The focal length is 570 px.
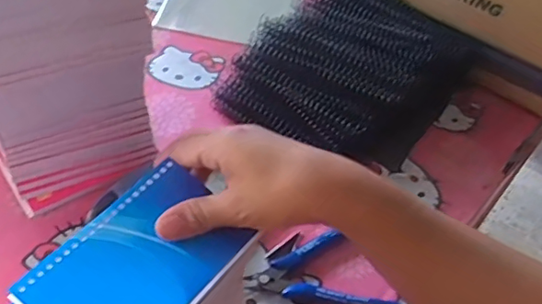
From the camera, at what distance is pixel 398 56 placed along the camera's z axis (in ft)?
1.929

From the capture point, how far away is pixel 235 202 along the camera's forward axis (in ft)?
1.089

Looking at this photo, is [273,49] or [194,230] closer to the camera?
[194,230]

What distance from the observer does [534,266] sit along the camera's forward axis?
0.382 meters

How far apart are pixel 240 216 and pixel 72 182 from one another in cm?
23.2

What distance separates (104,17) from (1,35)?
0.076m

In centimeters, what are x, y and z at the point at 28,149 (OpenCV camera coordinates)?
(-20.9, -0.2, 47.1)

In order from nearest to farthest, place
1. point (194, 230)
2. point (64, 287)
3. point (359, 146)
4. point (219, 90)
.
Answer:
point (64, 287) → point (194, 230) → point (359, 146) → point (219, 90)

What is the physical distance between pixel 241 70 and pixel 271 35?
5.1 cm

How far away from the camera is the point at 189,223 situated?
335 millimetres

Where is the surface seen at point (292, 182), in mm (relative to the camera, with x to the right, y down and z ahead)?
(12, 17, 322)

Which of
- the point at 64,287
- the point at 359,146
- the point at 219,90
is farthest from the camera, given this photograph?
the point at 219,90

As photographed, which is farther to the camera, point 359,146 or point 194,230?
point 359,146

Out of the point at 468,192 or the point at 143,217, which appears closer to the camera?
the point at 143,217

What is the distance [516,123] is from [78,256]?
506 millimetres

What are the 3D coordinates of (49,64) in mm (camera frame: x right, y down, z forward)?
(-170, -67, 423)

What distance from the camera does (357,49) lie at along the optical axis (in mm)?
599

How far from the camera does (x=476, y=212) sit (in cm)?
55.2

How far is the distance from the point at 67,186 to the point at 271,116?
8.30 inches

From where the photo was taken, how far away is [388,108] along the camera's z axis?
56.0 centimetres

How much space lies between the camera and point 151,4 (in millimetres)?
723

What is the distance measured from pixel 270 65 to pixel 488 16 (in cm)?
24.9

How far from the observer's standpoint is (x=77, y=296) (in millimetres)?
305
